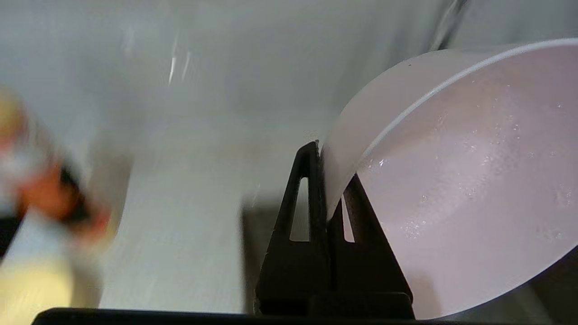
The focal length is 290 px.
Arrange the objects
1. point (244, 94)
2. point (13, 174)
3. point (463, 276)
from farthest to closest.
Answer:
1. point (244, 94)
2. point (13, 174)
3. point (463, 276)

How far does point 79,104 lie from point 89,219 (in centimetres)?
17.8

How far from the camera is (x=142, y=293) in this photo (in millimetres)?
345

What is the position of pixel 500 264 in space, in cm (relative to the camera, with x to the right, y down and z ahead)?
(11.0, 5.2, 15.2)

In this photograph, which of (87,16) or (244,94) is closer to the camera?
(87,16)

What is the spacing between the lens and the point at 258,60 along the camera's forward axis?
40.8cm

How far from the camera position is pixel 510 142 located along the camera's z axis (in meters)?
0.150

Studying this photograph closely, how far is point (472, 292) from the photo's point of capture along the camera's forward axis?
152 mm

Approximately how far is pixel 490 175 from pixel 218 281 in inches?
12.18

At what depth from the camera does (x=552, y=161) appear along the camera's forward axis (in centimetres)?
14.1

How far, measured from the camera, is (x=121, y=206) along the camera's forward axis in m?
0.435

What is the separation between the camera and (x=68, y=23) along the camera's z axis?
0.344m

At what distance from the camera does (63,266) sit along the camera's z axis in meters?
0.323

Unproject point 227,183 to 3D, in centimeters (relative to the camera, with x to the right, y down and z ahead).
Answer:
(-9.9, 3.0, 47.2)

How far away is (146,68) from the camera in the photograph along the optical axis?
1.285 feet

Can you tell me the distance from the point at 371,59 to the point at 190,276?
1.270 feet

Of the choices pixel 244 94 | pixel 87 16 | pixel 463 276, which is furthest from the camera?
pixel 244 94

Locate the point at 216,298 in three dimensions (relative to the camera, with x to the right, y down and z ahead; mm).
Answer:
(-84, 156, 342)

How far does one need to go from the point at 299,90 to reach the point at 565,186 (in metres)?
0.353

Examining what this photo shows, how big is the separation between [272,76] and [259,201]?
0.187 metres

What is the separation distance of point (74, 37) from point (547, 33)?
66.3cm

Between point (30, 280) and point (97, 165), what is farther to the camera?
point (97, 165)
